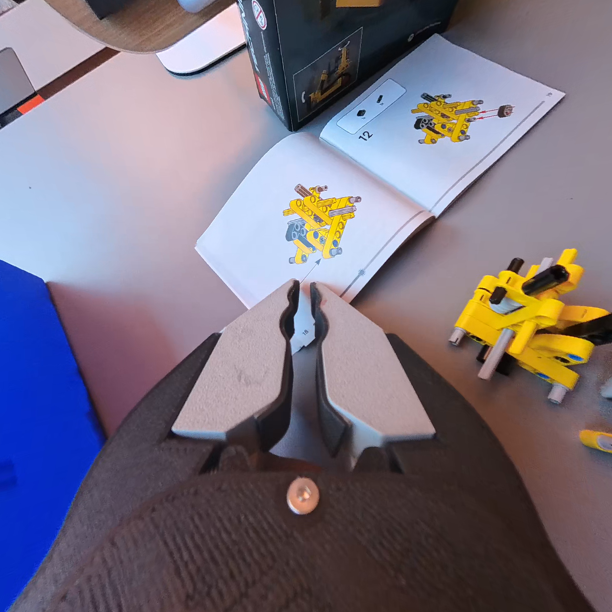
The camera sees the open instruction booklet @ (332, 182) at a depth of 6.3 inches.
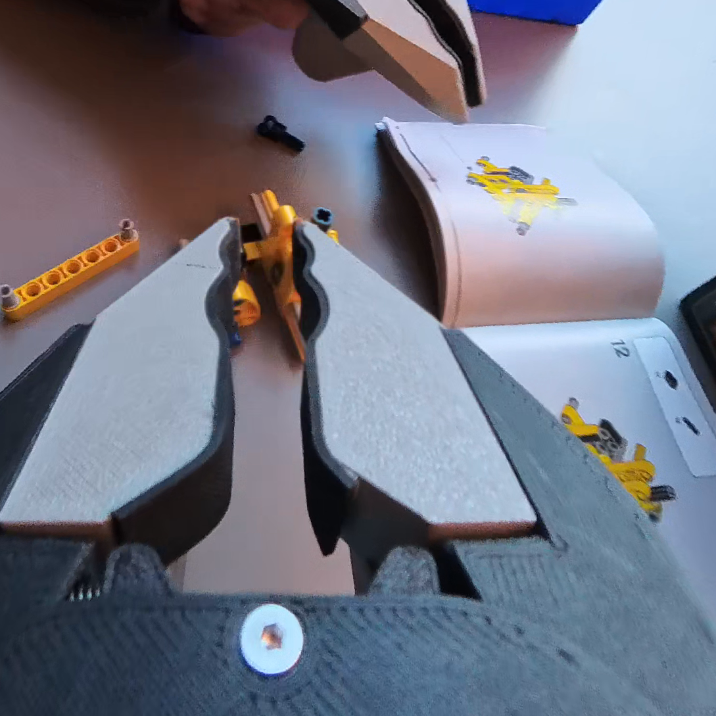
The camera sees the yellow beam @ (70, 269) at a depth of 7.1 inches.
